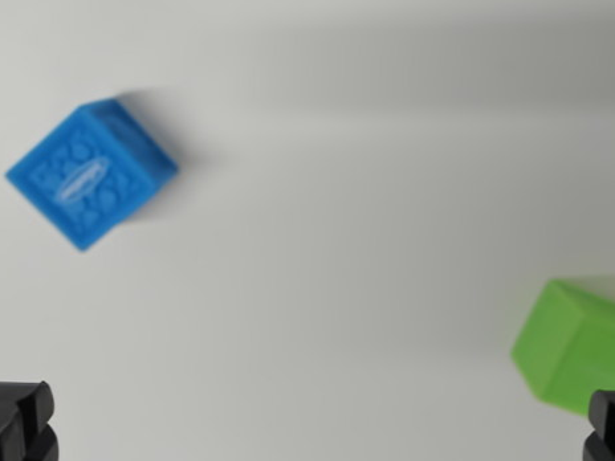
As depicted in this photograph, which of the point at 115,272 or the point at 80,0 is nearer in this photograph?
the point at 80,0

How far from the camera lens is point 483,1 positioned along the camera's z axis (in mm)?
358

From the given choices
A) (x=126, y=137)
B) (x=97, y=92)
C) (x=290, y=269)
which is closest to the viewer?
(x=126, y=137)

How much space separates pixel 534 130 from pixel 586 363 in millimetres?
132

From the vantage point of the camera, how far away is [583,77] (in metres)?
0.37

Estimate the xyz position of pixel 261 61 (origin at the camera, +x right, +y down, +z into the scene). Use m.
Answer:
(-0.025, -0.093, 0.370)

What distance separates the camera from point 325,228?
0.40 m

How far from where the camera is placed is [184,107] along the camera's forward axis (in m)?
0.38

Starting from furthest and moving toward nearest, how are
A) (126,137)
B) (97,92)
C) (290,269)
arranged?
(290,269)
(97,92)
(126,137)

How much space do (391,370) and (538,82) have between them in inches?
7.60

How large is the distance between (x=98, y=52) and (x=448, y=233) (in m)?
0.22

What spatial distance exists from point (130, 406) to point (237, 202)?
151mm

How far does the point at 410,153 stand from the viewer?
381 mm

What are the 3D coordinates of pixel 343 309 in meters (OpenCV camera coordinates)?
(0.022, 0.048, 0.409)

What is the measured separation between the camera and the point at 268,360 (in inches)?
16.54

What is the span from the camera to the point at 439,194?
0.39 m

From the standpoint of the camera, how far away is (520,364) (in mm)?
396

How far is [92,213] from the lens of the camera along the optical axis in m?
0.34

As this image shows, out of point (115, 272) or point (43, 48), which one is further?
point (115, 272)

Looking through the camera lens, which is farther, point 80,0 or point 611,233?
point 611,233

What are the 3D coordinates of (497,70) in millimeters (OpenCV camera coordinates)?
(105, -88, 368)

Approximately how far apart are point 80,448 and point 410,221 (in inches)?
10.09

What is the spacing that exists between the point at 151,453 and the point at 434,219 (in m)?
0.24
